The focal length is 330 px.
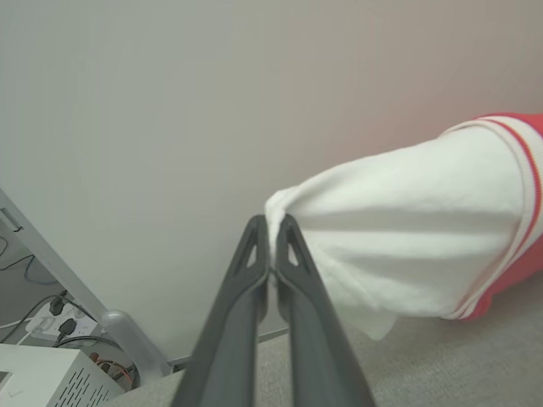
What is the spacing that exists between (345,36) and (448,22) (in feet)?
0.314

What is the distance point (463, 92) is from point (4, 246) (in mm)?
1422

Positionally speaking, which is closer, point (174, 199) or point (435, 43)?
point (435, 43)

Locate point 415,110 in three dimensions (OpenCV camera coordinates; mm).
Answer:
(149, -96, 340)

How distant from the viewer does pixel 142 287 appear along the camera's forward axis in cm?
42.6

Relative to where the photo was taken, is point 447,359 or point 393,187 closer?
point 393,187

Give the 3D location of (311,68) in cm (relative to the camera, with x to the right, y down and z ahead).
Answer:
(3.7, -12.5, 30.0)

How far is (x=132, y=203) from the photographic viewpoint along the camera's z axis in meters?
0.351

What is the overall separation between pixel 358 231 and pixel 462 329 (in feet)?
0.430

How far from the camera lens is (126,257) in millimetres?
393

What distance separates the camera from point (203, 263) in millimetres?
417

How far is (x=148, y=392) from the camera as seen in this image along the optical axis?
252 mm

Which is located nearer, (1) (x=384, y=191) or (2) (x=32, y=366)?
(1) (x=384, y=191)

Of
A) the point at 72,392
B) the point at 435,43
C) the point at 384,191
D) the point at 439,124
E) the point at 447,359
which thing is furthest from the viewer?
the point at 72,392

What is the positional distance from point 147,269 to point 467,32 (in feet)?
1.417

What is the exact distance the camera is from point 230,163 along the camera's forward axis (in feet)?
1.125

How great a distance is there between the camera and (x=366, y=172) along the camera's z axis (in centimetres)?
13.5

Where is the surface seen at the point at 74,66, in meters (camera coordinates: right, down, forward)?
(-0.168, -0.117, 0.268)

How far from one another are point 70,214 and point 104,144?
0.099 metres

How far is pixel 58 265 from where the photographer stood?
0.385 m

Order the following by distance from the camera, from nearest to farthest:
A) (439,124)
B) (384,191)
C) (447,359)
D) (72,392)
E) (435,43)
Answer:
(384,191) < (447,359) < (435,43) < (439,124) < (72,392)

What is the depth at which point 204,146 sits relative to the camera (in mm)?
327

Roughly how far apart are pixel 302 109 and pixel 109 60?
179 mm
